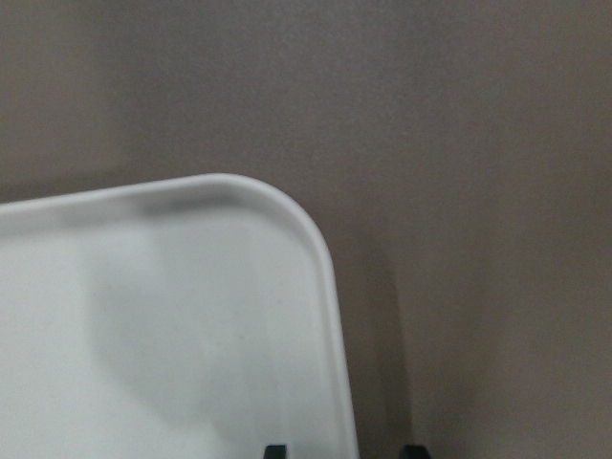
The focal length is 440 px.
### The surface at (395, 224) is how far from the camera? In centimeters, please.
Around 14.3 cm

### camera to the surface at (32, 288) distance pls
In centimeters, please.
Around 14.9 cm

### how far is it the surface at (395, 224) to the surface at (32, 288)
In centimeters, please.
Around 12.3 cm

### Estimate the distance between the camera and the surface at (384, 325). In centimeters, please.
Around 14.7 cm

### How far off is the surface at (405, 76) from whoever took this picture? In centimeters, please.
Around 13.8 cm

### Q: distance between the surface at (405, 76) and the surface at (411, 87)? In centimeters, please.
Around 0.4 cm

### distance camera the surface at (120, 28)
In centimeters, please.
Around 14.0 cm

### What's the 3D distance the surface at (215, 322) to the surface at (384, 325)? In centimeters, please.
Around 5.6 cm

